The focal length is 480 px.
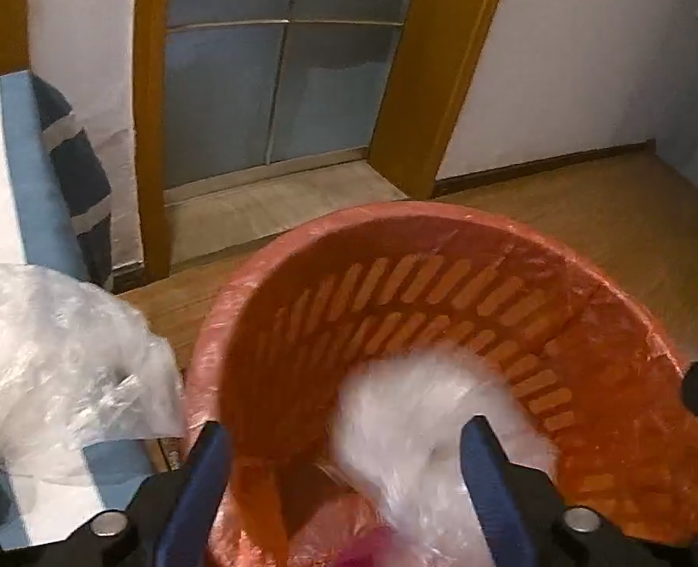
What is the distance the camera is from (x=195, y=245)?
128.6 cm

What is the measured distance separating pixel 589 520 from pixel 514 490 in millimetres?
18

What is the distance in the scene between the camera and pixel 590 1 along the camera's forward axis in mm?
1464

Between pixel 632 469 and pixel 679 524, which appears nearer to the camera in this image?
pixel 679 524

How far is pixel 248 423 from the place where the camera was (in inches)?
8.28

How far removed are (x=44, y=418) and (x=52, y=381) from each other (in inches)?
0.52

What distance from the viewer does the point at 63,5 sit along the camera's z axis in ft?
1.951

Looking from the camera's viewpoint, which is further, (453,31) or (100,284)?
(453,31)

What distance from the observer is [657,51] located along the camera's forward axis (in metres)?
2.104

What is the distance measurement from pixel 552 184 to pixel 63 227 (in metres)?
2.246

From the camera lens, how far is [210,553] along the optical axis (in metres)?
0.124

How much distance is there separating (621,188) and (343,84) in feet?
5.837

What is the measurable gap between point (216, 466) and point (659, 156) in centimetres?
414.9

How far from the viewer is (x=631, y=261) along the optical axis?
1782 millimetres

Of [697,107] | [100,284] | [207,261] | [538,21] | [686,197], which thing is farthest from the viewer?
[697,107]

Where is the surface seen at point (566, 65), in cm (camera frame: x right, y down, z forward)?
(89.9, -91.5, 168.4)

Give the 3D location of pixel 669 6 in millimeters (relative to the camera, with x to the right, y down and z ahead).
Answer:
(1752, -1550, 1841)

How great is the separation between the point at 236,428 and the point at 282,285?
0.078 meters

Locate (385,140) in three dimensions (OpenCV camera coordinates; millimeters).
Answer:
(133, -522, 1682)

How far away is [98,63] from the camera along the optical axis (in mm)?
713

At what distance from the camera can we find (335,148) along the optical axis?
66.35 inches

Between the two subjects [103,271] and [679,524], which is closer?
[679,524]

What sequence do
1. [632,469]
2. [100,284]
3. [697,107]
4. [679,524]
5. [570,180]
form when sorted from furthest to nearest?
[697,107] > [570,180] > [100,284] > [632,469] > [679,524]
